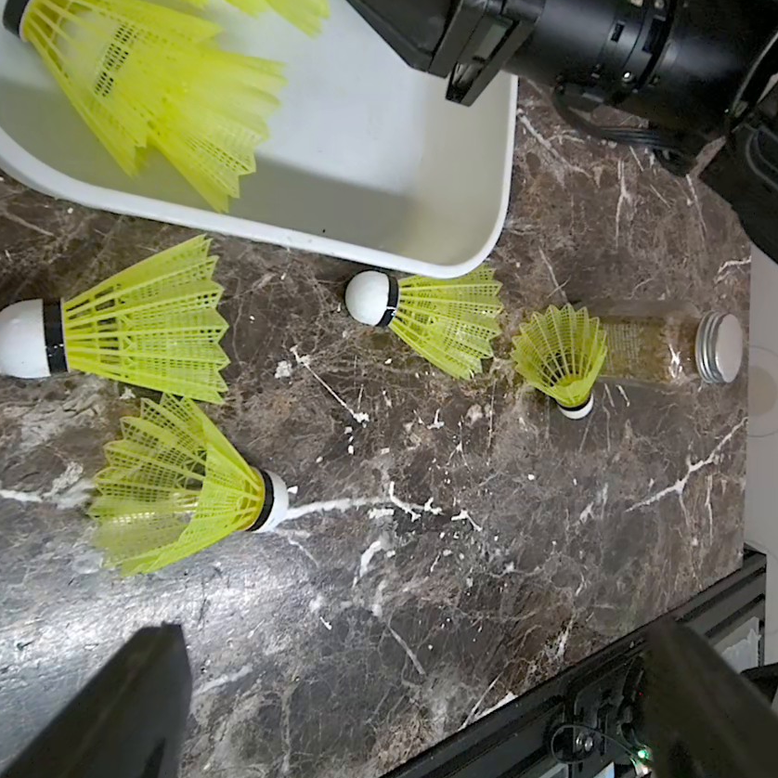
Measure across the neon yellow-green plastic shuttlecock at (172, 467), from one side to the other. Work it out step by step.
Real size: about 6.2 cm
Edges: (148, 402), (202, 549)
Apparent size = sqrt((202 - 148)^2 + (549 - 402)^2) = 157 px
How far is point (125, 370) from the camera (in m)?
0.23
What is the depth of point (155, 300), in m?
0.23
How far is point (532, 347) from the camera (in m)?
0.43
